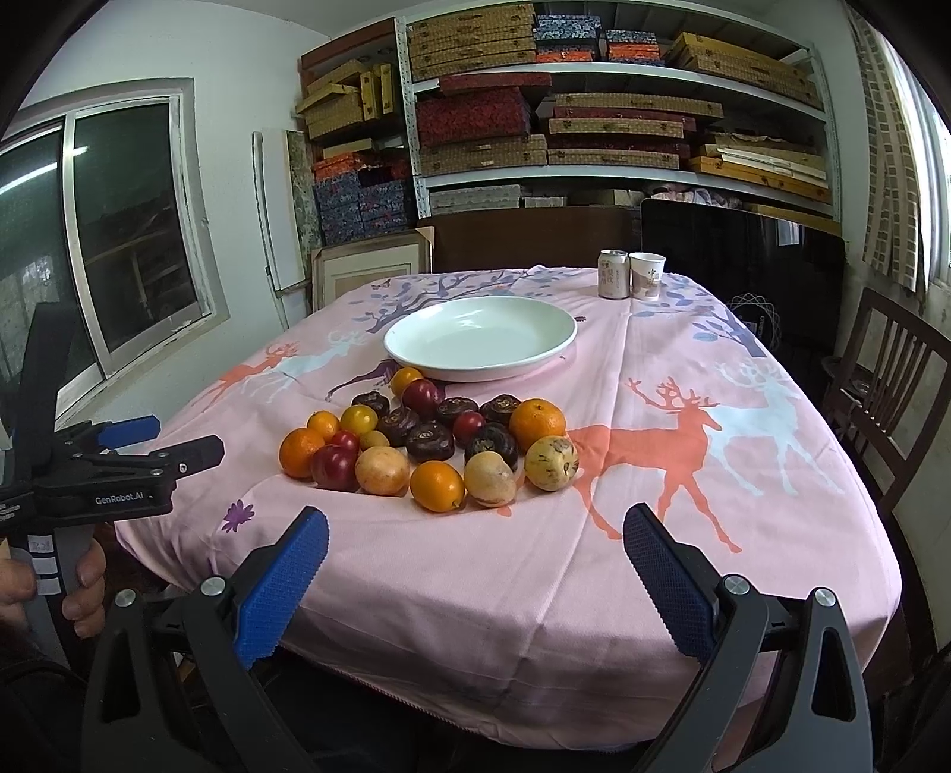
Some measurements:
If you crop this photo a little at a time from the top edge, which of the orange located at (536,420) or the paper cup gets cut off first?
=> the paper cup
By the rule that equal-sized things look smaller with distance, which of two equal-sized objects at these positions would seem smallest, the speckled yellow fruit located at (553,457) or the paper cup?
=> the paper cup
Which side of the image, left or right, is farther from the paper cup?
=> left
Stitching this image onto the left end of a panorama, would the paper cup sit nearer the stitch line than the far edge?
=> yes
